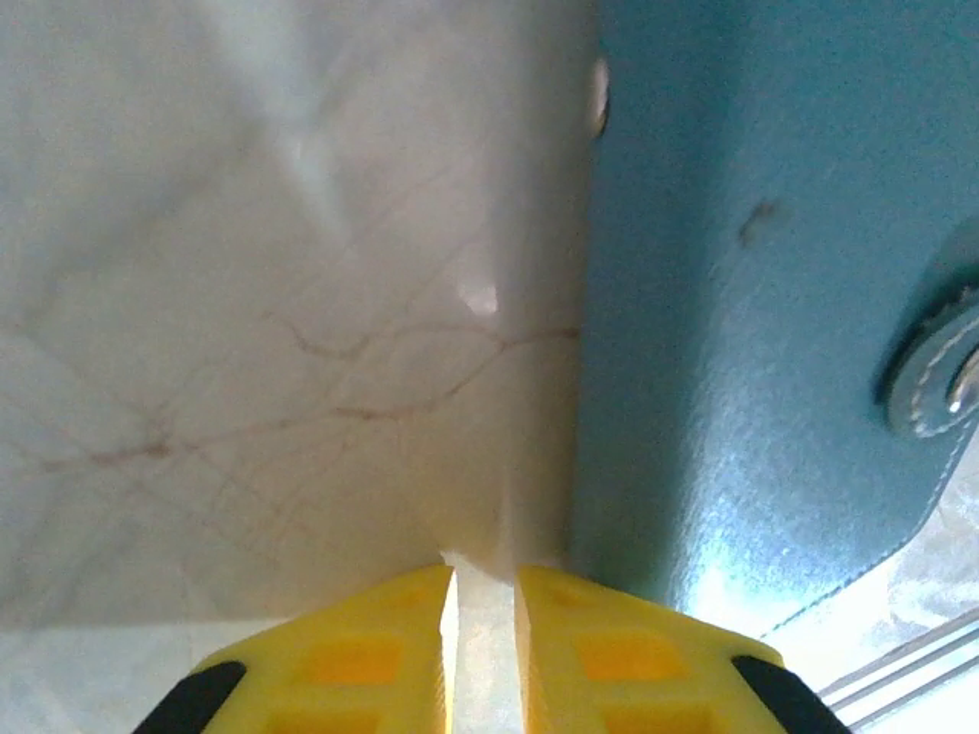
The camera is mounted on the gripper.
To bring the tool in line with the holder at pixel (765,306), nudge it right.
